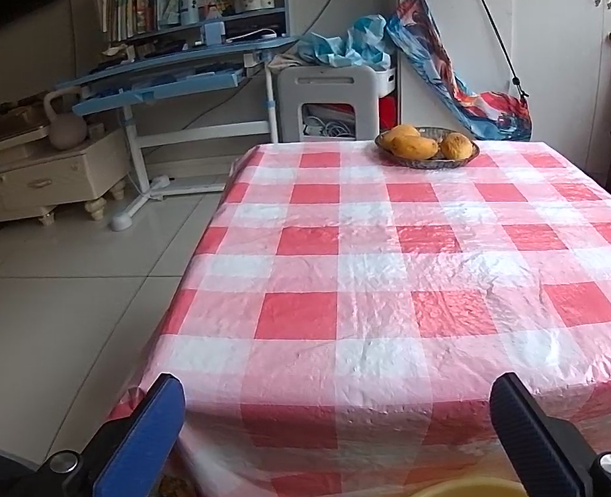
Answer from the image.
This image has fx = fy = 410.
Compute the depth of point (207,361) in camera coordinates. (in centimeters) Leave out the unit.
25.2
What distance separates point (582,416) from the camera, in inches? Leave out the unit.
8.6
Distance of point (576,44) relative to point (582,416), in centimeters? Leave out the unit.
145.0
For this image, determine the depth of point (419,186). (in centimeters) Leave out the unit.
47.4
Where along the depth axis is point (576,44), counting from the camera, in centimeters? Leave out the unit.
109.4
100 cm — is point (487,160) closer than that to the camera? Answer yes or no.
Yes.
